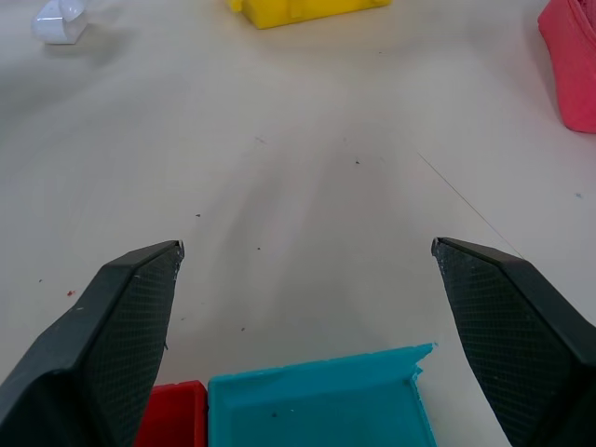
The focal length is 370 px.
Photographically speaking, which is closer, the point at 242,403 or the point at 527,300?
the point at 527,300

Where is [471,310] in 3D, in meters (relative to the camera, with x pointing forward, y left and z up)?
(0.083, -0.041, -0.020)

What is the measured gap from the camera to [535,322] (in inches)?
2.48

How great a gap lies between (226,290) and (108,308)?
106mm

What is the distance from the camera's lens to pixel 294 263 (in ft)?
0.580

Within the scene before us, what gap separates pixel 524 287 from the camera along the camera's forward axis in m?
0.068

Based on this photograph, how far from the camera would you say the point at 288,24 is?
1.074 ft

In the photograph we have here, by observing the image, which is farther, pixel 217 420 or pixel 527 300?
pixel 217 420

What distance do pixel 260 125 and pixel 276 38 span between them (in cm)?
12.0

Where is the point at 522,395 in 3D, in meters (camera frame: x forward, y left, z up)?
(0.066, -0.042, -0.031)

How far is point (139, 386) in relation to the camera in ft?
0.234

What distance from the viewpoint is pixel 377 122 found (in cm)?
24.1

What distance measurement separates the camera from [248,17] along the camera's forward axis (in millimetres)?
325

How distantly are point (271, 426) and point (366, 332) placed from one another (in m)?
0.053

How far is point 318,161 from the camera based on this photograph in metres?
0.218

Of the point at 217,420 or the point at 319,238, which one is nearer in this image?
the point at 217,420

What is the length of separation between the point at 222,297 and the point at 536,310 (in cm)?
12.7
